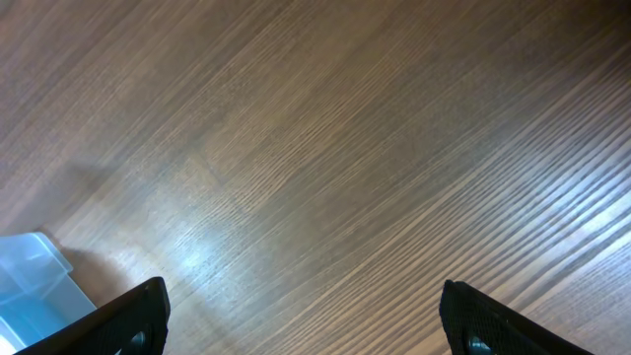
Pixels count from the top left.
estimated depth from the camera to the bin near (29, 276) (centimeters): 40
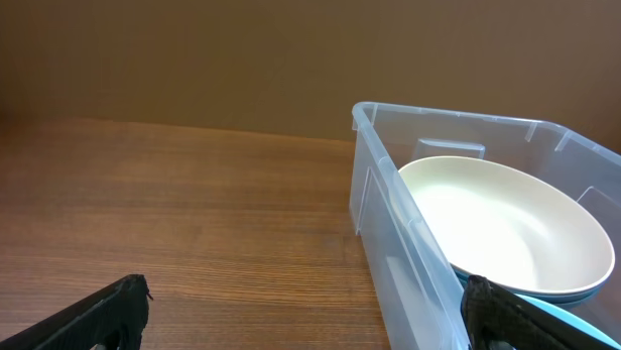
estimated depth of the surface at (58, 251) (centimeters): 32
